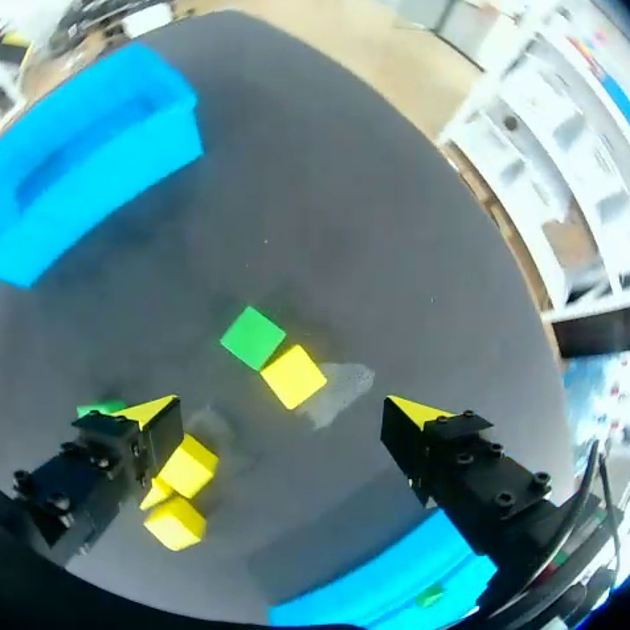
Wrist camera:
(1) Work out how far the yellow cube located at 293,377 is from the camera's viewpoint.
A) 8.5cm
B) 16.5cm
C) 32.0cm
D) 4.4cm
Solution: B
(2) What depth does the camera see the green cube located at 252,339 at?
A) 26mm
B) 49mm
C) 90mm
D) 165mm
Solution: D
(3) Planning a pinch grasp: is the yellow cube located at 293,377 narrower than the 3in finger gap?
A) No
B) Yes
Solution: B
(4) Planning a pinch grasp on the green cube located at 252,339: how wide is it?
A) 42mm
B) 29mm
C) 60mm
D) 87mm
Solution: B
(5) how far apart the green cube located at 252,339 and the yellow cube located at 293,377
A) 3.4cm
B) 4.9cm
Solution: A
